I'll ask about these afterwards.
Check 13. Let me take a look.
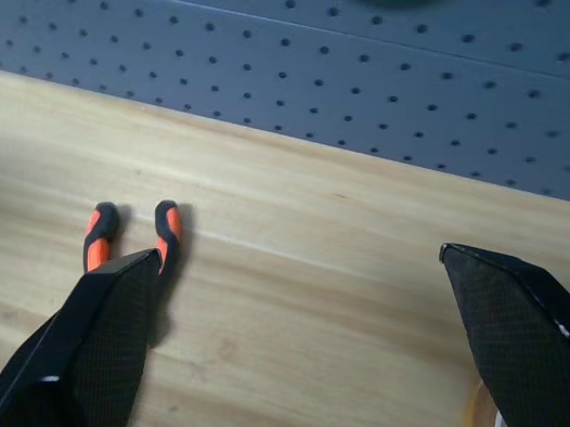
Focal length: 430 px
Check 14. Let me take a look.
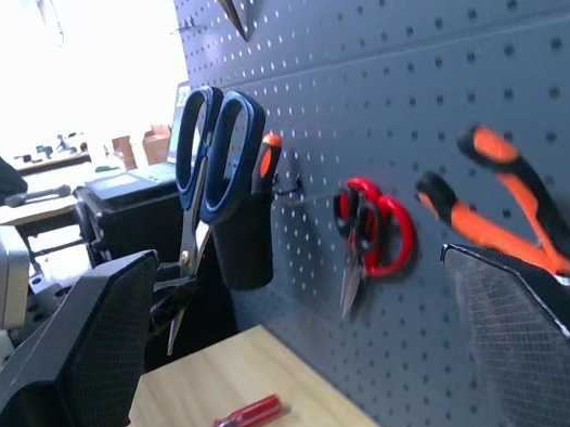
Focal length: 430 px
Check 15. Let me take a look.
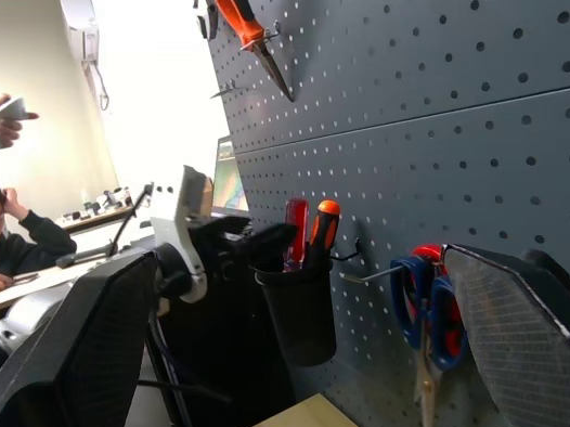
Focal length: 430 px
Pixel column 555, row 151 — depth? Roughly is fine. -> It's about 0.25m away.
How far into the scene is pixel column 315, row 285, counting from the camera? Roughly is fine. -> Maybe 0.43m.
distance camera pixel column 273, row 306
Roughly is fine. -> About 0.44m.
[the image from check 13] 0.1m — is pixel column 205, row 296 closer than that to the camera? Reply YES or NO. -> NO
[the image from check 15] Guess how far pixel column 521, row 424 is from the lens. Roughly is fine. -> Estimated at 0.08m.
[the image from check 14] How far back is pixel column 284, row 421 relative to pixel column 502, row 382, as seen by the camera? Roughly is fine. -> My estimate is 0.41m.
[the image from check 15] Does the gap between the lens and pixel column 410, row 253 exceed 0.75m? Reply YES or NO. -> NO
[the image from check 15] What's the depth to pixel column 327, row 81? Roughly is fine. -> 0.41m from the camera.
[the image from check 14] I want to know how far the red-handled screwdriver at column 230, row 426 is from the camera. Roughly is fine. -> 0.48m.
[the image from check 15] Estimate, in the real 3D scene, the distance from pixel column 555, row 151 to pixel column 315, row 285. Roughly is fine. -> Around 0.24m.
